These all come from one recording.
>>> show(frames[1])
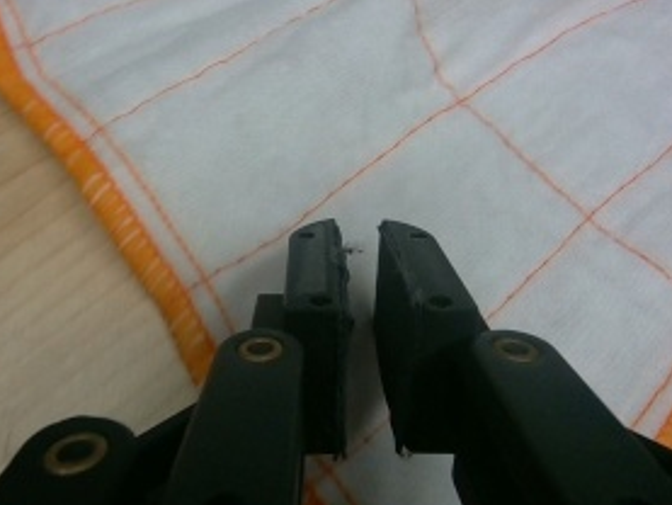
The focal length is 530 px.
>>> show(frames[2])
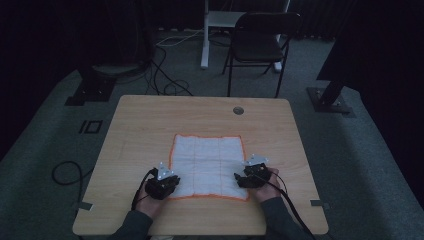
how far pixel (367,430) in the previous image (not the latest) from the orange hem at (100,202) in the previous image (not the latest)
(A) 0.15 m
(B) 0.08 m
B
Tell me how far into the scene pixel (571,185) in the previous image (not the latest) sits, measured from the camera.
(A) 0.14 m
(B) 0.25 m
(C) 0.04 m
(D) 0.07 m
A
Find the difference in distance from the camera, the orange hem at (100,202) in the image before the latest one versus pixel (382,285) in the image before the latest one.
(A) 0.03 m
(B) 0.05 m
A
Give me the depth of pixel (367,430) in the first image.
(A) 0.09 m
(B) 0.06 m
A
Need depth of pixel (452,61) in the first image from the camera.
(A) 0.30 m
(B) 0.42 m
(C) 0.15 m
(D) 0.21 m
C
